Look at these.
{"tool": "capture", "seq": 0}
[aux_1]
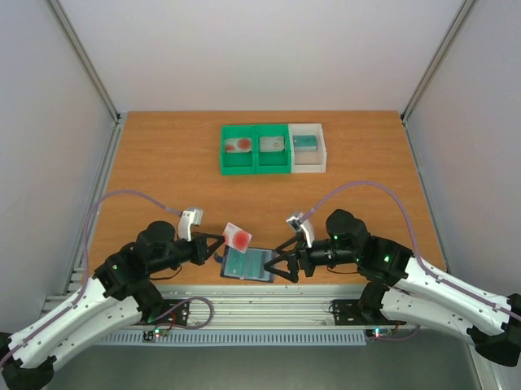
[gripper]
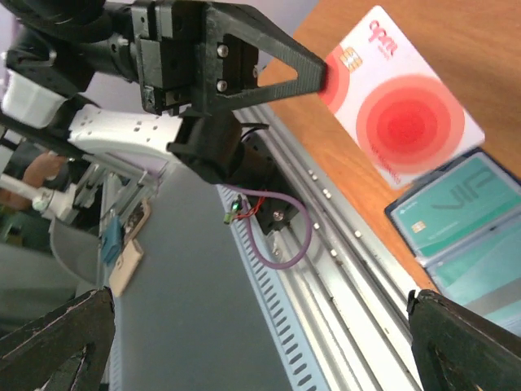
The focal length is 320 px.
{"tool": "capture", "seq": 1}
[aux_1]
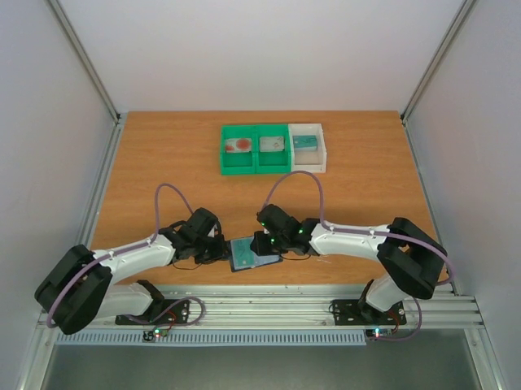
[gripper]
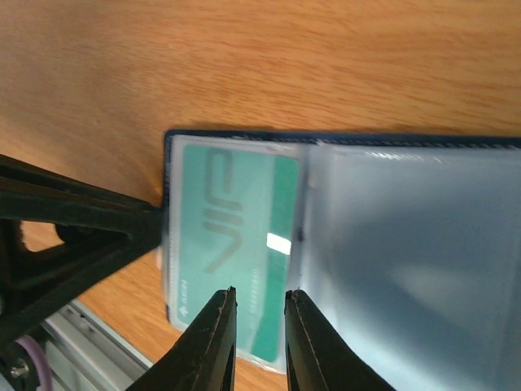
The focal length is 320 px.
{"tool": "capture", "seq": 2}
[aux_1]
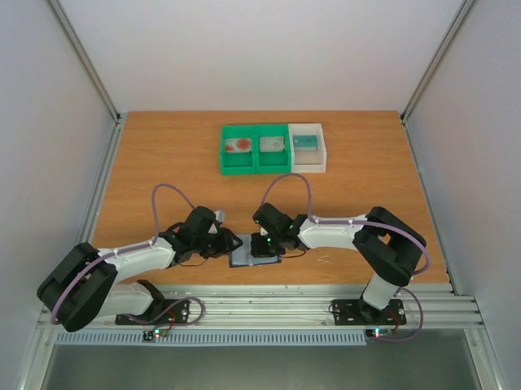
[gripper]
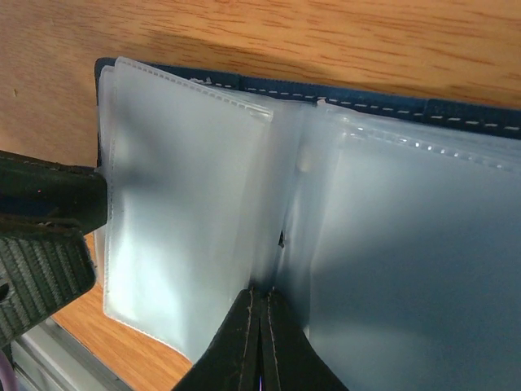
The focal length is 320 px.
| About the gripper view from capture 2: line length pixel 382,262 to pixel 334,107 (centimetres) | 3.7 |
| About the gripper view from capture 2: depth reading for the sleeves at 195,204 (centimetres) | 9.3 |
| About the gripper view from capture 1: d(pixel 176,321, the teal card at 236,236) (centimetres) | 6.1 |
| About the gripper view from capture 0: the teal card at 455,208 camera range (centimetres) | 27.4 |
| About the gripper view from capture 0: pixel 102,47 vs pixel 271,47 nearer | pixel 271,47 |
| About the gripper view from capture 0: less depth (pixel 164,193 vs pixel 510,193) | pixel 510,193 |
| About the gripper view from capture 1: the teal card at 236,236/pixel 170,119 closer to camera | teal card at 236,236 |
